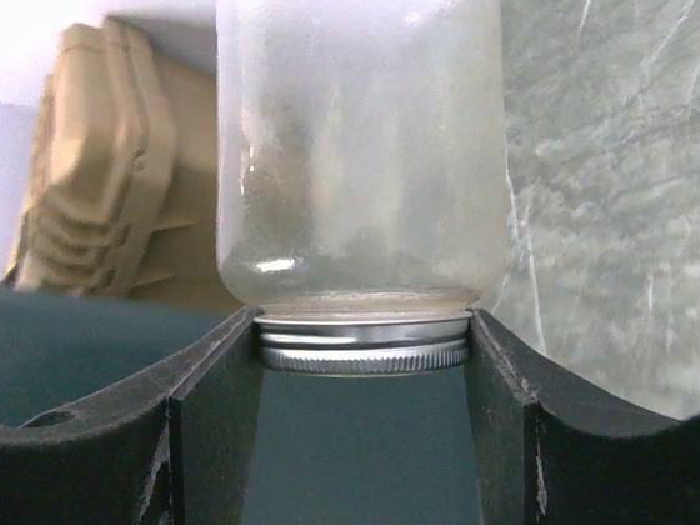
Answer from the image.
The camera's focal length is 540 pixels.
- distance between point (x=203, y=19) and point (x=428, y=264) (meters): 0.428
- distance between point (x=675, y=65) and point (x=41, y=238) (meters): 0.403
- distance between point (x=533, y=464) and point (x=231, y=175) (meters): 0.093
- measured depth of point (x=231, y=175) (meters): 0.133
